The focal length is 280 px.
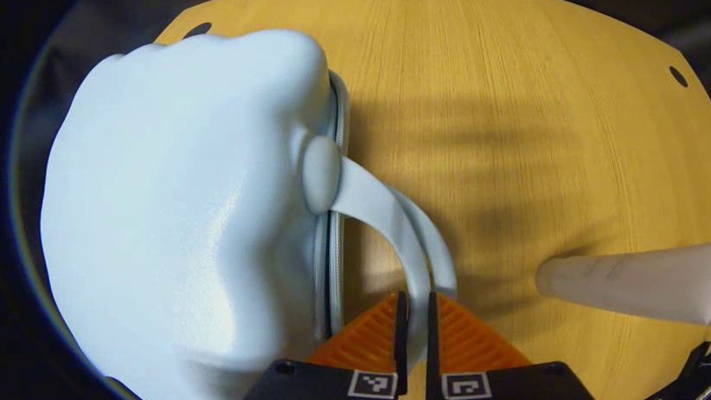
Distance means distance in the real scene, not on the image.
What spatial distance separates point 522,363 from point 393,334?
0.05 metres

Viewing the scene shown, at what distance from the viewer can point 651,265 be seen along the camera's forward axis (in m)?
0.07

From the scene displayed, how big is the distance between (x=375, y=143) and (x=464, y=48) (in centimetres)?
14.6

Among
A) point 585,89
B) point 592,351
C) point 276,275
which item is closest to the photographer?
point 276,275

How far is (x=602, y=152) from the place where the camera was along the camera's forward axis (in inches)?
6.92

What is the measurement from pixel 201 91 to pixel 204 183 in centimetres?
4.8

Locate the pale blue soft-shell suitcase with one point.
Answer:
(180, 216)

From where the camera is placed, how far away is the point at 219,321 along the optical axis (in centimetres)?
8.7

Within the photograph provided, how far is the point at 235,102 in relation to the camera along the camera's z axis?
9.8 centimetres

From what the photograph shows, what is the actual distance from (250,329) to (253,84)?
0.348ft

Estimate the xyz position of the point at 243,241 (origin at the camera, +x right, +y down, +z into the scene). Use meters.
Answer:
(-0.041, 0.017, 0.093)

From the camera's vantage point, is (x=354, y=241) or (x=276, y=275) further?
(x=354, y=241)

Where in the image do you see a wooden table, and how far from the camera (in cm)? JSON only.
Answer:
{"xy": [526, 129], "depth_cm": 19.0}

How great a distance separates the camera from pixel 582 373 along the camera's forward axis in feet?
0.45

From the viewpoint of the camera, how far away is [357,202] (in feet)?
0.41

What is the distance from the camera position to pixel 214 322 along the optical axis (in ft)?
0.28

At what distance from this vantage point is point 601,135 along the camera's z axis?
17.9 cm

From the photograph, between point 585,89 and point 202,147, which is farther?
point 585,89

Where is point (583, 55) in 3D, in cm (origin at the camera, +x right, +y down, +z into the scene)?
(25.8, -19.9, 20.1)

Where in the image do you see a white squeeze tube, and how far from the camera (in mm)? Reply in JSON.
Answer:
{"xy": [647, 280], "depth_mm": 63}
